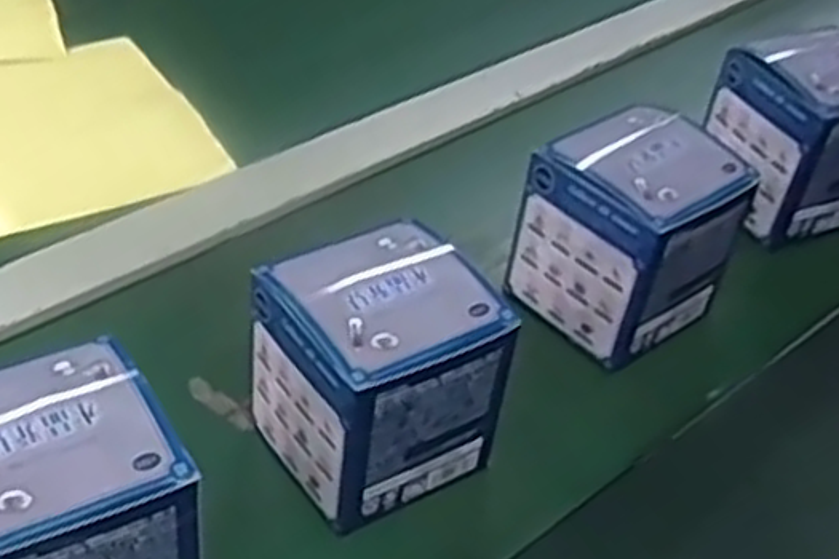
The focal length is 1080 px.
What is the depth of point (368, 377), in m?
0.427
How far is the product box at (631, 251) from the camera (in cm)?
55.2
